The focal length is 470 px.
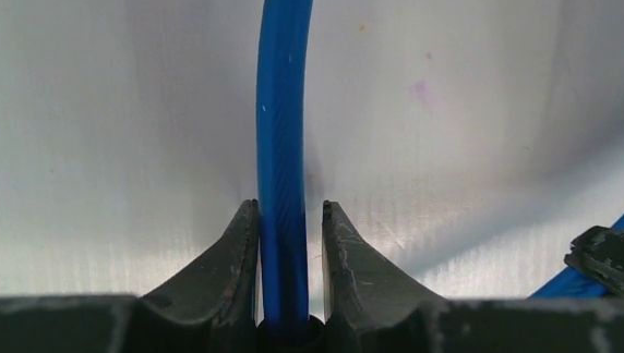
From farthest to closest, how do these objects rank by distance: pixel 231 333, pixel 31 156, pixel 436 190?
1. pixel 436 190
2. pixel 31 156
3. pixel 231 333

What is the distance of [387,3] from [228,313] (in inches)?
4.17

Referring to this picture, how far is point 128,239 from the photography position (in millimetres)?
152

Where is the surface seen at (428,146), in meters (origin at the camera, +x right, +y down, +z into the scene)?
(0.039, -0.010, 0.157)

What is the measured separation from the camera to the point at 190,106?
0.468ft

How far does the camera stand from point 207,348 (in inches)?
2.44

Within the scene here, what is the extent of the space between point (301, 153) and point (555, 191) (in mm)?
101

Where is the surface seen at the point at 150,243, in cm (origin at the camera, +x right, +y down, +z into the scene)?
(-5.3, 2.2, 15.4)

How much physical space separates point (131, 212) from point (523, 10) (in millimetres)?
141

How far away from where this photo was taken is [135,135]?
0.470 ft

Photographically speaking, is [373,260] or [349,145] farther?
[349,145]

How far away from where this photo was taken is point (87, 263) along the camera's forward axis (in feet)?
0.501

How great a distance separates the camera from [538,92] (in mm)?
157

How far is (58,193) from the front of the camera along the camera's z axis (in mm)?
145

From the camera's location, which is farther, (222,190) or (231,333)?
(222,190)

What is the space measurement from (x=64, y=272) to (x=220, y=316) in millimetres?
107

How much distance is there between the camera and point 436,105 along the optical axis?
0.153m

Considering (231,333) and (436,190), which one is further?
(436,190)

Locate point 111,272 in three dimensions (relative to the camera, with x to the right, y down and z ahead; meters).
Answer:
(-0.066, 0.032, 0.155)

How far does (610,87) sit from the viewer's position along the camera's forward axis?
16.0 cm

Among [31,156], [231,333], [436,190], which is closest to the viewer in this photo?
[231,333]

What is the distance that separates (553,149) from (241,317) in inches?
5.00

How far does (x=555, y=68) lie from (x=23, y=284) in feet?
0.622
